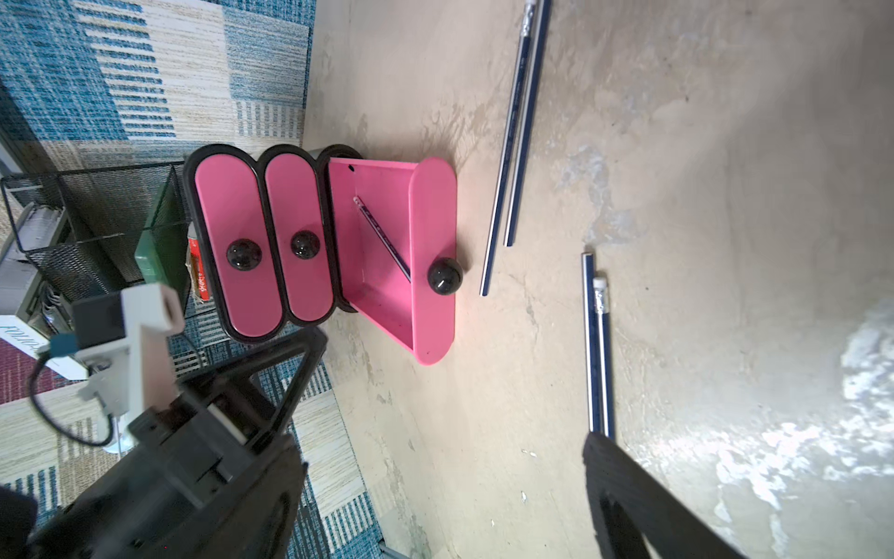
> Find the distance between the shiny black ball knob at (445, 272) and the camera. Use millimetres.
Roughly 263 millimeters.
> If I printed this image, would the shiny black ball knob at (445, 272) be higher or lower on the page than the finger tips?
In the image, the shiny black ball knob at (445, 272) appears higher than the finger tips.
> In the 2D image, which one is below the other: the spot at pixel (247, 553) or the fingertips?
The spot at pixel (247, 553) appears below the fingertips in the 2D image.
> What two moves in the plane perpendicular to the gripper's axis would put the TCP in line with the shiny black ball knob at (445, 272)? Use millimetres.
The gripper should go 1 millimeter right and 27 millimeters down.
